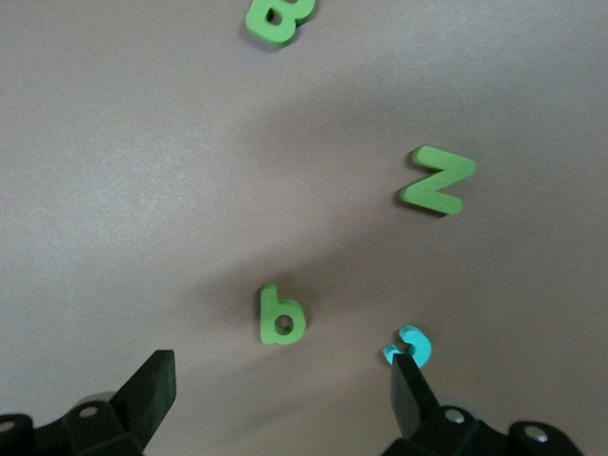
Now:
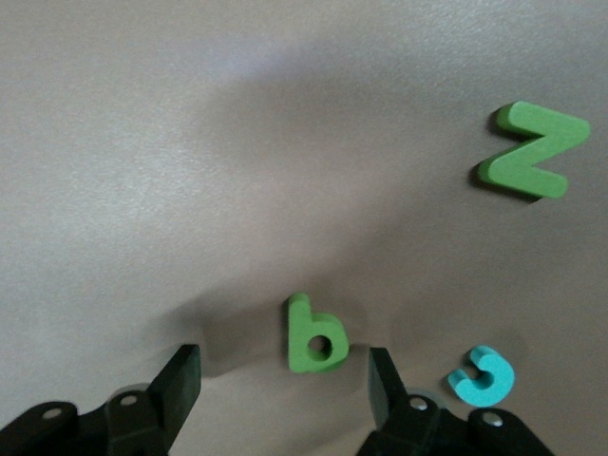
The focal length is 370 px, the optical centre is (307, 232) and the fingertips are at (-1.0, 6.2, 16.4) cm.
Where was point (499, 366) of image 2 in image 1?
[419, 340]
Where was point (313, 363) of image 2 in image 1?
[279, 336]
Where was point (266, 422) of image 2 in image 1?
[242, 383]
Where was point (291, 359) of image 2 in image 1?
[262, 334]
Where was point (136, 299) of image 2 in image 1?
[145, 287]
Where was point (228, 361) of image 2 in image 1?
[212, 335]
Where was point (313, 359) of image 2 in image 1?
[278, 333]
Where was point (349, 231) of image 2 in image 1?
[306, 237]
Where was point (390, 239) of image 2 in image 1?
[337, 244]
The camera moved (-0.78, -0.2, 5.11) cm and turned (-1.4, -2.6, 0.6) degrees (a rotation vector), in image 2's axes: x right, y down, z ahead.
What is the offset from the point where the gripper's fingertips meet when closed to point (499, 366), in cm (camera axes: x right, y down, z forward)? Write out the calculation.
Same point in image 1: (419, 340)
Lens distortion: small
Without the rotation = (419, 340) rotated by (1.4, 2.6, -0.6) degrees = (438, 331)
Disparity in x = 438 - 499 = -61 px
Pixels from centre = 438 - 307 = 131 px
Depth = (focal length × move right - pixels from centre × move ahead) / disparity = (370 × (-0.78) - 131 × 5.11) / (-61) = (-288.6 - 669.41) / (-61) = -958.01 / (-61) = 15.7 cm
Right of the camera ≈ 8.3 cm
Down from the camera ≈ 5.8 cm
Offset = (right, down, depth) - fingertips = (8.3, 5.8, 15.7) - (-1.0, 6.2, 16.4) = (9.3, -0.4, -0.7) cm
If I closed now, would that point be between the fingertips? no
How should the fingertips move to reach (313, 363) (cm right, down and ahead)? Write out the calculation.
Same point in image 1: (279, 336)
Lens distortion: small
Without the rotation = (279, 336) rotated by (1.4, 2.6, -0.6) degrees = (297, 326)
Disparity in y = 326 - 363 = -37 px
Pixels from centre = 326 - 232 = 94 px
Depth = (focal length × move down - pixels from centre × move ahead) / disparity = (370 × (-0.2) - 94 × 5.11) / (-37) = (-74 - 480.34) / (-37) = -554.34 / (-37) = 15.0 cm
Right of the camera = (x - centre x) × depth / focal length = (313 - 307) × 15.0 / 370 = 0.2 cm
Down from the camera = (y - centre y) × depth / focal length = (363 - 232) × 15.0 / 370 = 5.3 cm
Offset = (right, down, depth) - fingertips = (0.2, 5.3, 15.0) - (-1.0, 6.2, 16.4) = (1.2, -0.9, -1.4) cm
If I closed now, would that point be between the fingertips? yes
